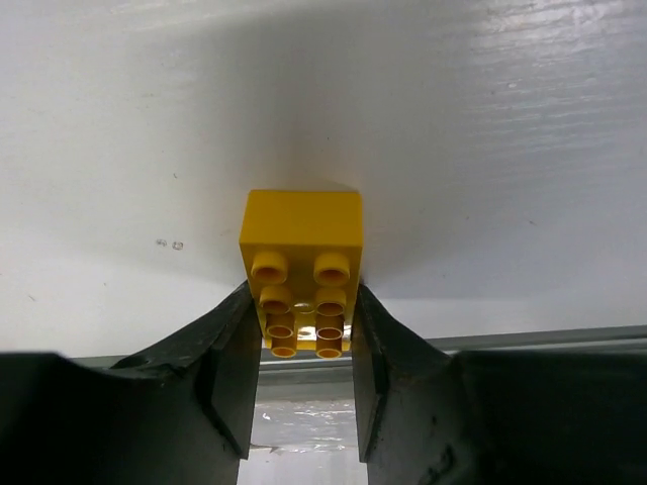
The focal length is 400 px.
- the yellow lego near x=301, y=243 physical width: 3 centimeters.
